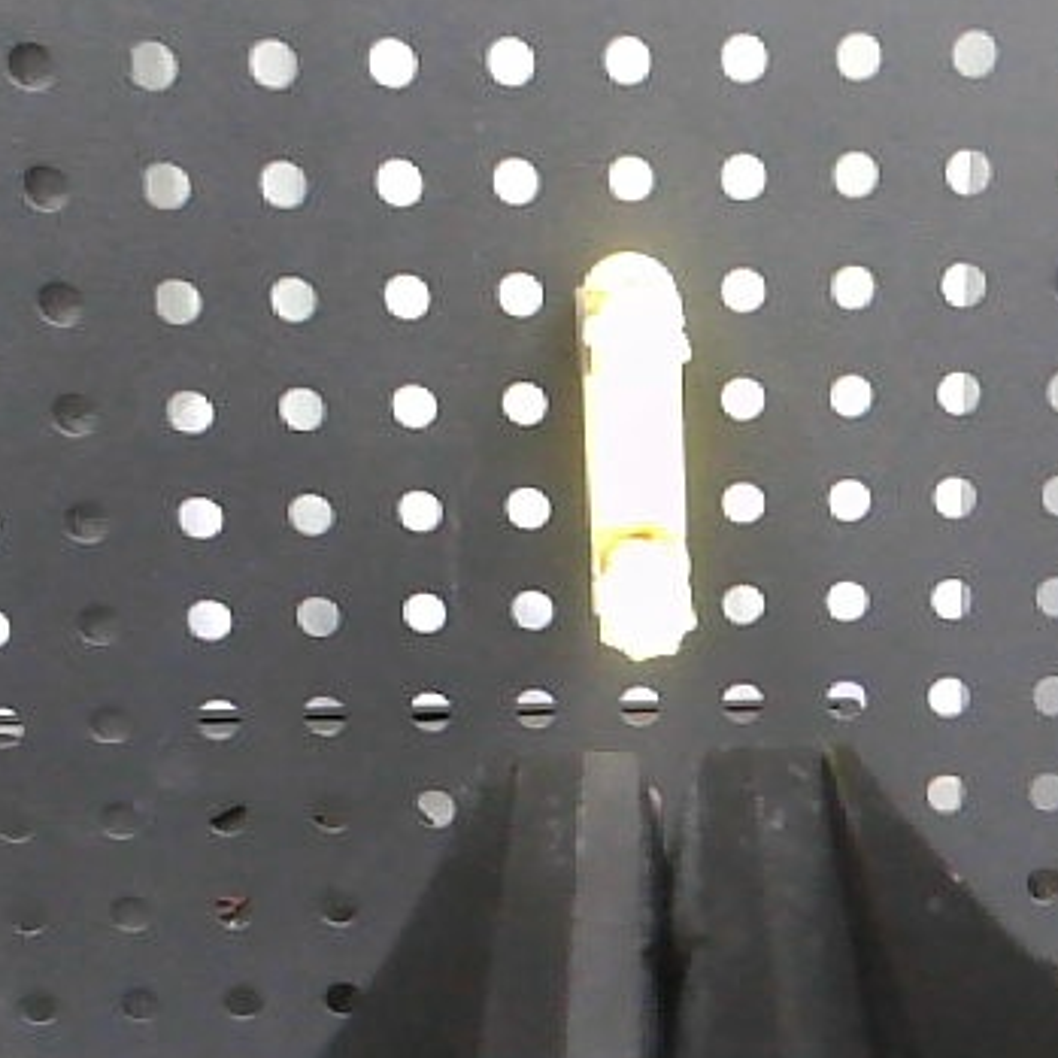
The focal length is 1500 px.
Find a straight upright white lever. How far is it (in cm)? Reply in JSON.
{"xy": [641, 453], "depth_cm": 20.3}
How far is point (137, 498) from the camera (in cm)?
21.6
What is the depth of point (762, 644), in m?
0.226
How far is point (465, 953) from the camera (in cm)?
8.6
